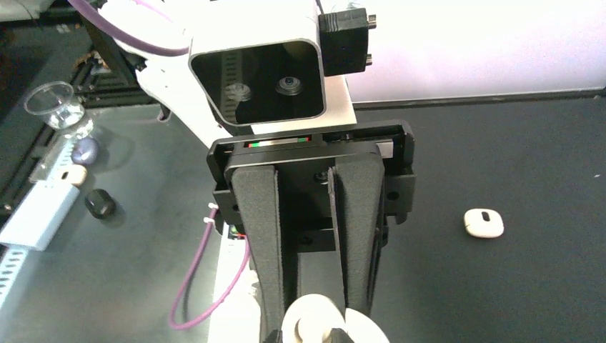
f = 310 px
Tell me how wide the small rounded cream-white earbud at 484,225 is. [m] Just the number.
0.056

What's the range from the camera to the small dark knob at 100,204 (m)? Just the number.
0.536

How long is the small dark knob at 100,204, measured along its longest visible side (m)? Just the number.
0.058

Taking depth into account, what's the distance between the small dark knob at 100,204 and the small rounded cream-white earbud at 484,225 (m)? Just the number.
0.636

